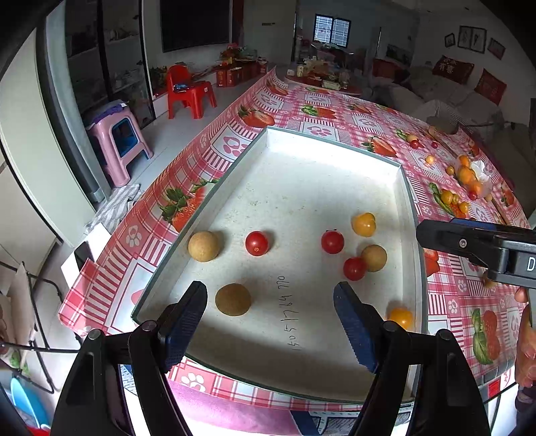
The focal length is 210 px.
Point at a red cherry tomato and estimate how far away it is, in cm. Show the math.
Pixel: (255, 241)
Endpoints: (250, 232), (262, 255)
Size in pixels = √((262 − 250)² + (255 − 232)²) = 26 px
Actual size ≈ 2.1 cm
Depth = focal length × actual size / size in pixels = 210 × 2.1 / 26 = 17.0 cm
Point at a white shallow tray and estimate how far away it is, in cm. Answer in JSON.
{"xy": [293, 186], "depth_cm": 24.2}
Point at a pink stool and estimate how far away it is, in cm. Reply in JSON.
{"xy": [116, 121], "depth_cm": 83.3}
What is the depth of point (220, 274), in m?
0.167
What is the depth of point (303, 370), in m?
0.123
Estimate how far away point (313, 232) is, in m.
0.200
